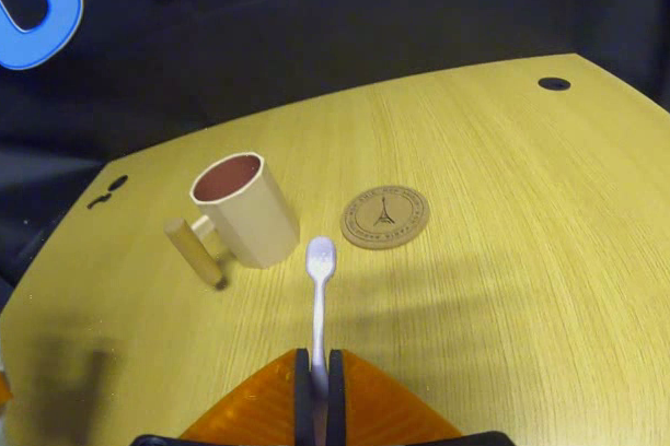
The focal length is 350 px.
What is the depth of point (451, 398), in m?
0.178
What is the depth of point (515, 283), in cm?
22.6
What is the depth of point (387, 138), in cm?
45.1
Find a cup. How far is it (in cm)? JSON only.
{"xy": [238, 195], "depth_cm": 28.1}
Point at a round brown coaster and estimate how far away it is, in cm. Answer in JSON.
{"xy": [388, 211], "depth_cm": 34.1}
